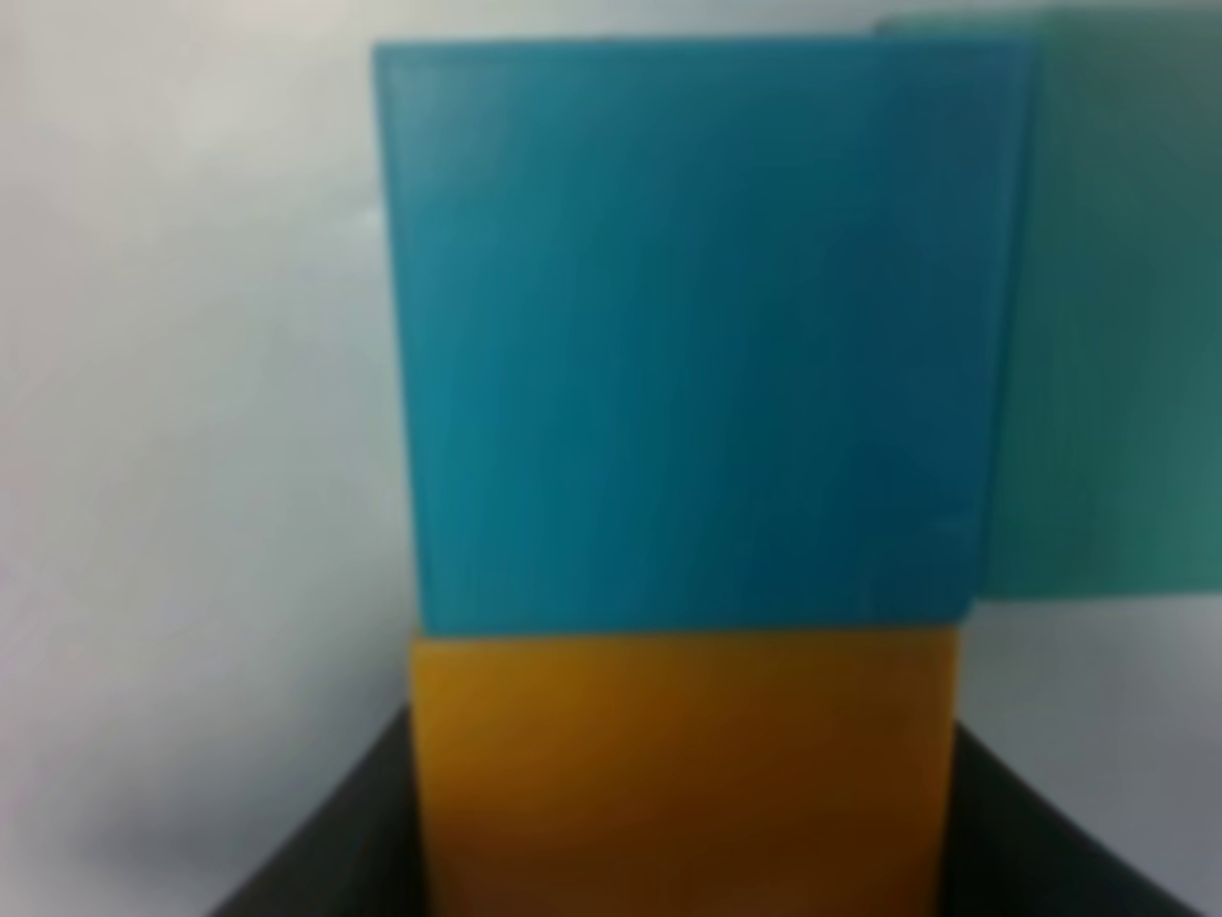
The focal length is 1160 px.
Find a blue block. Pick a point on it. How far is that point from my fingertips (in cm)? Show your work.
Where the fingertips would meet: at (639, 750), depth: about 12.0 cm
Blue block: at (701, 268), depth: about 7.8 cm
Forward = object depth - fingertip depth = 7.8 - 12.0 = -4.2 cm
Right of the fingertips: about 0.3 cm
Down from the fingertips: about -4.3 cm
Distance = sqrt(forward^2 + right^2 + down^2) = sqrt((-4.2)^2 + 0.3^2 + (-4.3)^2) = 6.0 cm
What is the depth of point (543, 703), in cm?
9.0
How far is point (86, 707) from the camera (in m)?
0.130
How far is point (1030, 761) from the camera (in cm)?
9.9
